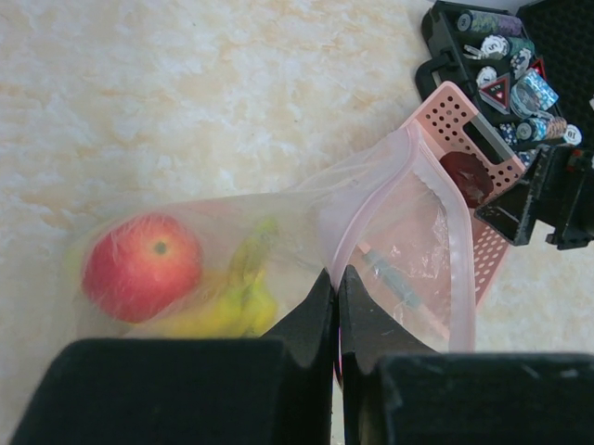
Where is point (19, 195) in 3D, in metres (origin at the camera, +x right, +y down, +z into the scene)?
(-0.247, -0.024, 0.383)

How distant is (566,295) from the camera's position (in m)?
0.62

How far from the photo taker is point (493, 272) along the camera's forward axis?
1.536ft

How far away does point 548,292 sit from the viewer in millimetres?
605

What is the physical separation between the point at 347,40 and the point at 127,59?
1.019 ft

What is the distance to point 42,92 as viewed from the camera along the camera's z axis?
41.7 centimetres

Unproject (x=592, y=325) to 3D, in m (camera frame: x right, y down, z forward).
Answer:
(0.499, 0.176, 0.623)

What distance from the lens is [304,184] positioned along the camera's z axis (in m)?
0.49

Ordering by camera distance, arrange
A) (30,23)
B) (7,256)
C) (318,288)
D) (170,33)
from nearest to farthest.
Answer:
(318,288), (7,256), (30,23), (170,33)

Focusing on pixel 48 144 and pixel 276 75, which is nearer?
pixel 48 144

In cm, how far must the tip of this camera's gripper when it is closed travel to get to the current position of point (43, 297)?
32.3

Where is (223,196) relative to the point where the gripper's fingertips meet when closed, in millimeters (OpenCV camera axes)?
(-96, -48, 304)

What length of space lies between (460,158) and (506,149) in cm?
6.3

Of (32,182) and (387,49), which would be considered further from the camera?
(387,49)

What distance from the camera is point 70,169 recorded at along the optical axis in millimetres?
405

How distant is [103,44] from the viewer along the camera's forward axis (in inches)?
17.89

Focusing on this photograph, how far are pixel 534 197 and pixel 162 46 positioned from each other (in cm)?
43.6

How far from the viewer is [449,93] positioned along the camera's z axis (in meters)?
0.53

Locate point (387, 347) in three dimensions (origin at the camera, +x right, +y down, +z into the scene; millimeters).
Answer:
(18, 24, 77)

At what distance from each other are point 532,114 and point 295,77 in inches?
15.67

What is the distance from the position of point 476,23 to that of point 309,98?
34.4cm

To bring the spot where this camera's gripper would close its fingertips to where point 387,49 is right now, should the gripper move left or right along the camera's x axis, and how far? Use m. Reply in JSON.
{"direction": "right", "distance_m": 0.129}

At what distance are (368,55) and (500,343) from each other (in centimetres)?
46.9

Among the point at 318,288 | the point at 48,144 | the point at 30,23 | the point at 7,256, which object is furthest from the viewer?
the point at 30,23

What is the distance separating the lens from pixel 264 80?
51.9cm

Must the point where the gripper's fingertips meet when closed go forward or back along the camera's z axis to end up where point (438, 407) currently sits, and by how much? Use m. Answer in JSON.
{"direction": "back", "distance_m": 0.119}

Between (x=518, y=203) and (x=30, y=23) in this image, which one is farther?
(x=30, y=23)
